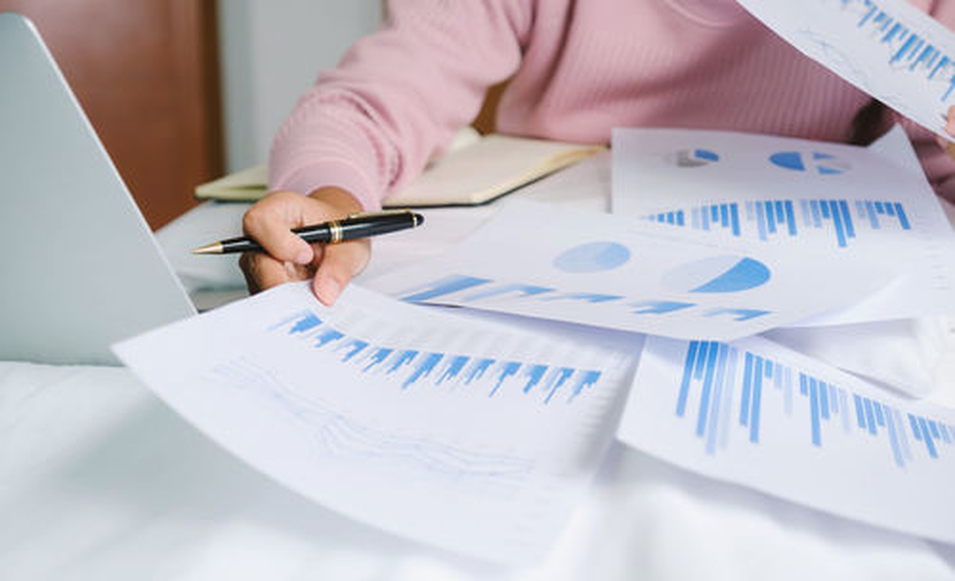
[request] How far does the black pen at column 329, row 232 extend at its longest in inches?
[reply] 6 in
